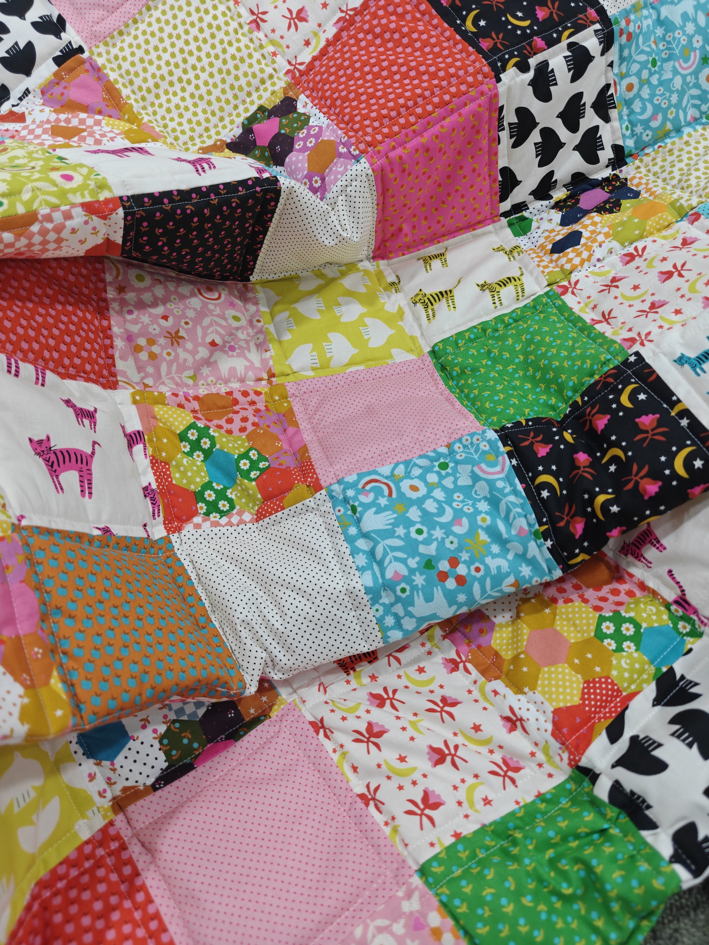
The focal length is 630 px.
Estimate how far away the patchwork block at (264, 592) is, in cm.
46.3
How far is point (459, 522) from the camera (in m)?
0.43
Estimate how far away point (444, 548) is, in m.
0.43
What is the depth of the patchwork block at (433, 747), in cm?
41.3
